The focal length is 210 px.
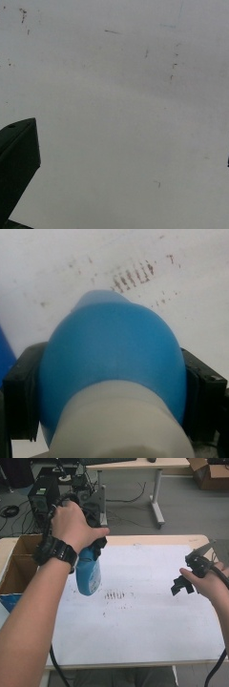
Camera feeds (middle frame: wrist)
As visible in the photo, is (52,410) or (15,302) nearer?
(52,410)

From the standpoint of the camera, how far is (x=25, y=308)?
32.7 cm

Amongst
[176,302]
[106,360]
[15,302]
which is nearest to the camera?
[106,360]

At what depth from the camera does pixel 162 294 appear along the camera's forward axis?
345 millimetres

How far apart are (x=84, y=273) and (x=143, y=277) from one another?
9.3 cm

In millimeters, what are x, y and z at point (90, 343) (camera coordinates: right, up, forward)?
(-9, 0, 73)

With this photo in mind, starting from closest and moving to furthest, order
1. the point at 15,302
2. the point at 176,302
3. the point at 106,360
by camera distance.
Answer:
the point at 106,360 → the point at 15,302 → the point at 176,302

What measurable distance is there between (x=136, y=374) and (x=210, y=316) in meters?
0.328

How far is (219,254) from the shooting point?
1.117ft

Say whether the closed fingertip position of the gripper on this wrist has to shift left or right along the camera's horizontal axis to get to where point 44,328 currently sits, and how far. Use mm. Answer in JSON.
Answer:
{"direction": "left", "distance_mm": 110}

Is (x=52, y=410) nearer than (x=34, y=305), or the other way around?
(x=52, y=410)

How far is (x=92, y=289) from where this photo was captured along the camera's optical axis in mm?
332

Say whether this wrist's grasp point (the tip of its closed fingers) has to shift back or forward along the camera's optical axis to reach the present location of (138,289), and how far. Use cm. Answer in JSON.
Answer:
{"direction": "forward", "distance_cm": 22.6}

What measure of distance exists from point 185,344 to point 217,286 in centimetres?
10.2

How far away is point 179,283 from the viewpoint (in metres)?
0.344

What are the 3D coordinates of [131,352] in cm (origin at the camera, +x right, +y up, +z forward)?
(0.5, -0.3, 7.4)

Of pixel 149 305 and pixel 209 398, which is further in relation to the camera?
pixel 149 305

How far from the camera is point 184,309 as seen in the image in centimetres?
35.4

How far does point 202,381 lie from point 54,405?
54 mm

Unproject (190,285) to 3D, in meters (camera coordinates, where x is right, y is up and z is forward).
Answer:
(0.117, 0.091, 0.346)

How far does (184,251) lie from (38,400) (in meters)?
0.332

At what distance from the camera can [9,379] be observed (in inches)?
2.59

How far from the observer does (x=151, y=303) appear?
1.137 feet

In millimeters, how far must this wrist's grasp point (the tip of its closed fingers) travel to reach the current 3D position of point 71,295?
241

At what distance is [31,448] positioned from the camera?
38.0 cm

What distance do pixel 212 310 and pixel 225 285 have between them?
0.136 ft

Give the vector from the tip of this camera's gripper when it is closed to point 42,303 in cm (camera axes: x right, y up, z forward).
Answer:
(-11.1, 7.3, 21.5)
